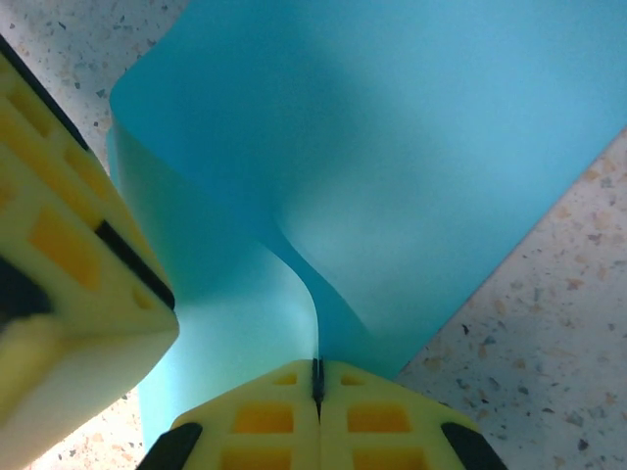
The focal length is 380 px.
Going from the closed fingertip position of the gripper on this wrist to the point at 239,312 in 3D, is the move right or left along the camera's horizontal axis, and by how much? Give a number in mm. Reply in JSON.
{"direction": "left", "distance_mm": 21}

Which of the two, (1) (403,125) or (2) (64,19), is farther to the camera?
(2) (64,19)

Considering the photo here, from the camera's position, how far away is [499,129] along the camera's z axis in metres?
0.081

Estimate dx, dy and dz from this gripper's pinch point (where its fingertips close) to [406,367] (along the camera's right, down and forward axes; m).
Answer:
(0.020, -0.004, -0.003)

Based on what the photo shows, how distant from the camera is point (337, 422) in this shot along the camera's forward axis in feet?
0.209

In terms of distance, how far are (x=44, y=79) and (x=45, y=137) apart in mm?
70

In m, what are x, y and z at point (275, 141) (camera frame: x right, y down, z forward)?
(-0.010, -0.024, 0.094)

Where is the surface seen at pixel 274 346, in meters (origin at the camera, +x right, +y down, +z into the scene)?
(-0.010, 0.027, 0.097)

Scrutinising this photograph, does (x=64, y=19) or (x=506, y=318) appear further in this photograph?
(x=64, y=19)

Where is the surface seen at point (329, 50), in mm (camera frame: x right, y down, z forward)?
(3, -44, 90)

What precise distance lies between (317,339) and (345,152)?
4.6 cm

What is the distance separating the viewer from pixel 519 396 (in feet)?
0.275

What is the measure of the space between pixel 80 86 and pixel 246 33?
0.174ft

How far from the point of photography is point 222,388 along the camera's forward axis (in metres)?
0.101

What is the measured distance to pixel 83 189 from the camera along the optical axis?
6.1 cm

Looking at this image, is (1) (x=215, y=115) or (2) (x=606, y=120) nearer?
(2) (x=606, y=120)

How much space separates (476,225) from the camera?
8.4cm

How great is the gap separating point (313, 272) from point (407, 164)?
3.3cm

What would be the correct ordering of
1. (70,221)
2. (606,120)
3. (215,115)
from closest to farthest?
(70,221) → (606,120) → (215,115)

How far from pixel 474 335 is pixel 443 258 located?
1.9 centimetres

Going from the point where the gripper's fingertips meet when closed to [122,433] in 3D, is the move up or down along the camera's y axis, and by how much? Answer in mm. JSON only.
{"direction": "down", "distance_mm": 23}

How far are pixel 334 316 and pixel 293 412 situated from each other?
0.029m

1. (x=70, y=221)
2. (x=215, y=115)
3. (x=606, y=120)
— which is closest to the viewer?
(x=70, y=221)

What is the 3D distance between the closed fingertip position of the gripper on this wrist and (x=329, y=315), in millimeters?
16

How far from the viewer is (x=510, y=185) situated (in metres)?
0.082

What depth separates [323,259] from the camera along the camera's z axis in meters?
0.093

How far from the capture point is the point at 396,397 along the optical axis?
0.236 ft
